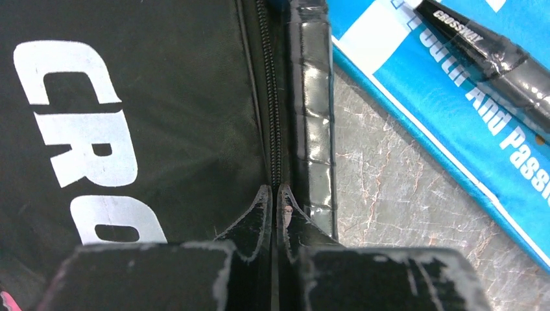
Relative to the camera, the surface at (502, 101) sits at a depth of 16 cm.
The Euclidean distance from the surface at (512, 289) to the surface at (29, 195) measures 33 cm.
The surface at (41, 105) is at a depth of 15 cm.
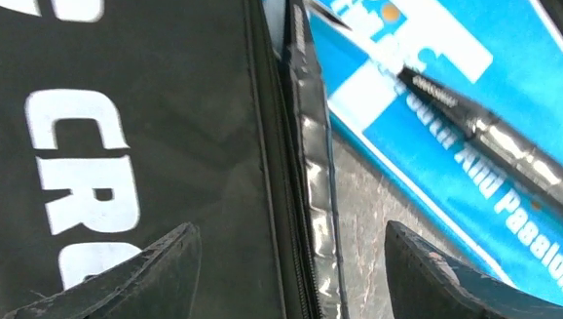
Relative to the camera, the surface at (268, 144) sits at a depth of 23 cm.
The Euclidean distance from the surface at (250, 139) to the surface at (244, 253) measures 6 cm.
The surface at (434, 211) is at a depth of 25 cm.
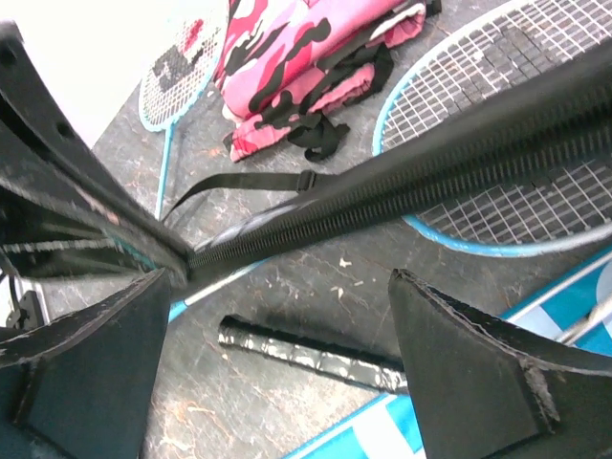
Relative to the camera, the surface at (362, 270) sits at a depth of 34 cm.
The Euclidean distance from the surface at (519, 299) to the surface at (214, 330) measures 26 cm.
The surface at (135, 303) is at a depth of 11 cm.
